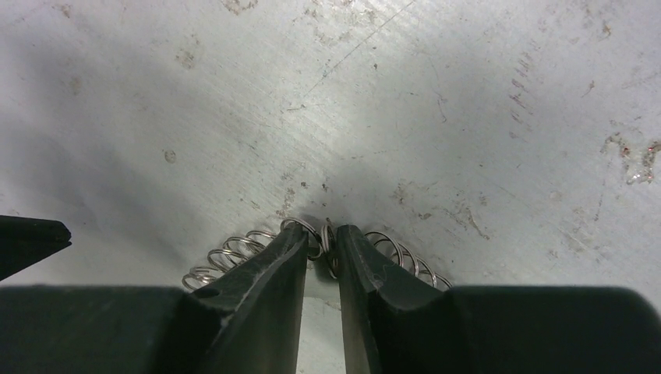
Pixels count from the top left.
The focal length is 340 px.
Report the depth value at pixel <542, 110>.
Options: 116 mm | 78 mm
116 mm
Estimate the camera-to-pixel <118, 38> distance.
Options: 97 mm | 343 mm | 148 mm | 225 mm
148 mm
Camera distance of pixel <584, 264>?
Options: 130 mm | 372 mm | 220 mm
130 mm
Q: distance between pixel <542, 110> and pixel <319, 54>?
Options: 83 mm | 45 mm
83 mm
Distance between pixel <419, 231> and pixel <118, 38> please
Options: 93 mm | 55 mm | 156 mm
156 mm
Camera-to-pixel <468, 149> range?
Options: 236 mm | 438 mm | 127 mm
127 mm
